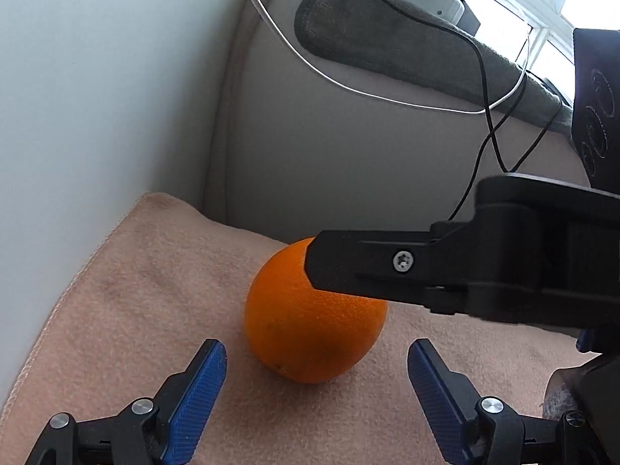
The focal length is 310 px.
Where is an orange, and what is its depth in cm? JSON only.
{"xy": [304, 333], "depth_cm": 11.9}
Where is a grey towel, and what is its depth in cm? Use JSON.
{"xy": [344, 25], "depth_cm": 21.3}
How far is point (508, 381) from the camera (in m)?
0.185
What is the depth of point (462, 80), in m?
0.231
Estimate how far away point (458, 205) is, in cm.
31.3
